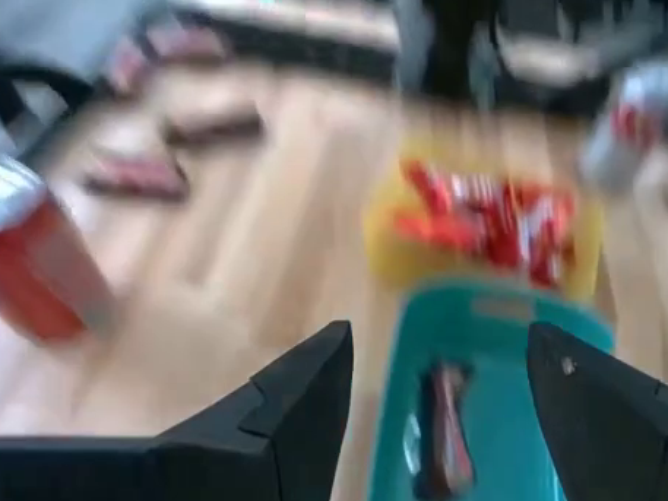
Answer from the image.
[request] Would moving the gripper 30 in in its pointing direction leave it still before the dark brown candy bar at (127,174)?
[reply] nope
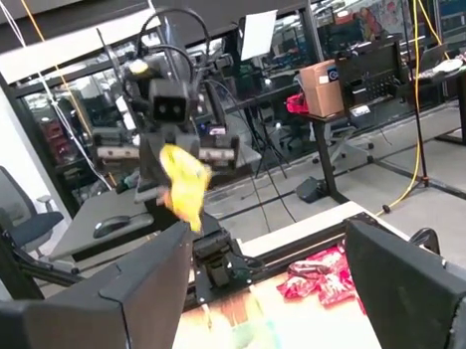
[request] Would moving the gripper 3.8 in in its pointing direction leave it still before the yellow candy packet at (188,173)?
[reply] yep
